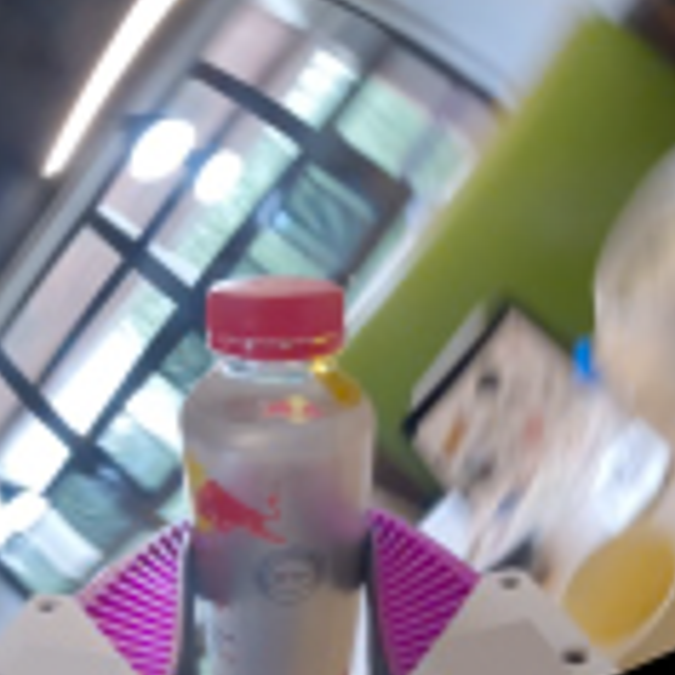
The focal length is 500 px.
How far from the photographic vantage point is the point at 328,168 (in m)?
3.141

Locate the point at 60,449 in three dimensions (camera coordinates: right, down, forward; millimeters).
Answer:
(-1944, 816, 3099)

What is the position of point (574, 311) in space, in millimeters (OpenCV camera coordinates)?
(613, -61, 1179)

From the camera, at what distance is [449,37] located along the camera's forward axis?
8.999 ft

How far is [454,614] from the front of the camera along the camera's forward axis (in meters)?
0.086

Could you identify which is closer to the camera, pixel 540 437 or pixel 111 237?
pixel 540 437

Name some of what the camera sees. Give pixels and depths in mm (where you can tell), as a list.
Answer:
- water bottle [283, 506]
- yellow cup [632, 586]: 258 mm

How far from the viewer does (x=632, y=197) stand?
1.111 metres

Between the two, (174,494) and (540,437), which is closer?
(540,437)

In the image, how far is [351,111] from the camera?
3.126 meters

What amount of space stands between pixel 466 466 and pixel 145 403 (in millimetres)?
2827

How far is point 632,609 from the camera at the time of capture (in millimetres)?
253

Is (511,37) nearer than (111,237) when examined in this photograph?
Yes

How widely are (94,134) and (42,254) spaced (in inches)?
36.27

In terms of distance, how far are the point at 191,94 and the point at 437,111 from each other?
1730 millimetres

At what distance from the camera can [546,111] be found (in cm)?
113.4

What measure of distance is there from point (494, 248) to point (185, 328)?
2.376 meters

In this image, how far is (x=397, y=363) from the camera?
1293mm
